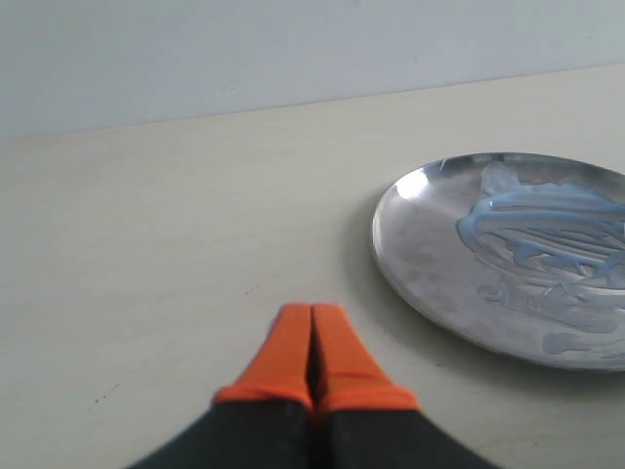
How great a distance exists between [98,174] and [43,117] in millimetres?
152

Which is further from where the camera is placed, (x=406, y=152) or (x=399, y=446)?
(x=406, y=152)

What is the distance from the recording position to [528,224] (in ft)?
1.334

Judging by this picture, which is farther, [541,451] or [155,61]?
[155,61]

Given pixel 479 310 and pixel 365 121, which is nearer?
pixel 479 310

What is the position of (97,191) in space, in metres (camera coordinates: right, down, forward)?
(-0.222, -0.023, 0.503)

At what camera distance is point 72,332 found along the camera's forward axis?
0.347 metres

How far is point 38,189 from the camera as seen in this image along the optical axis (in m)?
0.514

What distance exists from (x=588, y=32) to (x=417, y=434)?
738 mm

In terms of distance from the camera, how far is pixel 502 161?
1.548ft

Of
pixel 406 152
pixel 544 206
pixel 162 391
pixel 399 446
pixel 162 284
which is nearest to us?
pixel 399 446

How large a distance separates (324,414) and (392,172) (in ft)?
1.393

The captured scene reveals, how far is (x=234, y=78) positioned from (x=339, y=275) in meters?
0.349

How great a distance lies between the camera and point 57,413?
0.966ft

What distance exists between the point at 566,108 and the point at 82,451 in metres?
0.594

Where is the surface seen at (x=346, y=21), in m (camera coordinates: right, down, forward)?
(0.044, -0.237, 0.598)

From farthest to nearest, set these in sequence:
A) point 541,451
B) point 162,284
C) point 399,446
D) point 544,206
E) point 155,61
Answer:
1. point 155,61
2. point 544,206
3. point 162,284
4. point 541,451
5. point 399,446

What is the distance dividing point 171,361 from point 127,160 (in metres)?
0.304

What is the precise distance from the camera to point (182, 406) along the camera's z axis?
0.293 meters

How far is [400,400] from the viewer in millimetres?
78

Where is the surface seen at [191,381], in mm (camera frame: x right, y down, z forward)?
(-75, 107, 306)

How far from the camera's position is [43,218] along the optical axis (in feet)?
1.537

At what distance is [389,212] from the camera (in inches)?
16.71
